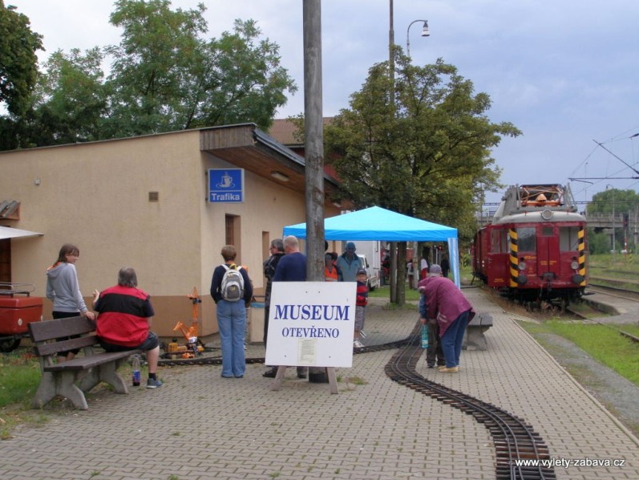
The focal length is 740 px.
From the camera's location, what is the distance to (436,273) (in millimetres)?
10226

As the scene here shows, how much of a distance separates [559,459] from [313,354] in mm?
3501

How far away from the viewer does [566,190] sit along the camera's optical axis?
934 inches

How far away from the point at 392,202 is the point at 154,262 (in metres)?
8.47

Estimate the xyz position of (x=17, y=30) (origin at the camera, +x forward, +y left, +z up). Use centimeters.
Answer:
(1685, 690, 479)

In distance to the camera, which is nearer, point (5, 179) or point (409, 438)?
point (409, 438)

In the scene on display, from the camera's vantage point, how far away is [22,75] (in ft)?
56.6

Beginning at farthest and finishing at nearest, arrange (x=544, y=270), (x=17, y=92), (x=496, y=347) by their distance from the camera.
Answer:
(x=544, y=270) → (x=17, y=92) → (x=496, y=347)

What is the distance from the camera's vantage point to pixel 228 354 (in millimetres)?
9485

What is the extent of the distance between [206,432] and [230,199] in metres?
7.31

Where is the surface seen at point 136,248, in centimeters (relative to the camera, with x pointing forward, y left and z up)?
(1384, 343, -16)

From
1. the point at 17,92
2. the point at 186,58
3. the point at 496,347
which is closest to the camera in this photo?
the point at 496,347

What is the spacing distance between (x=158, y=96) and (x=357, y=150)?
1340cm

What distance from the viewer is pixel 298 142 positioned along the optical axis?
26.3 m

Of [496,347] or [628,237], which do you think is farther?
[628,237]

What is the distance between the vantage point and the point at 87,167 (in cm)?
1415

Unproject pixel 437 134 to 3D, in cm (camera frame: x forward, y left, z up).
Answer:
(1984, -317, 284)

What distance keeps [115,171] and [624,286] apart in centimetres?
2864

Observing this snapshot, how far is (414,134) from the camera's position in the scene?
2006 cm

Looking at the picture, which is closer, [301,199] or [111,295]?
[111,295]

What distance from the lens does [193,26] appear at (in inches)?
1305

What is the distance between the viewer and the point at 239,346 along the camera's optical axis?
9.46 m

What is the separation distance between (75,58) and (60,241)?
2404cm
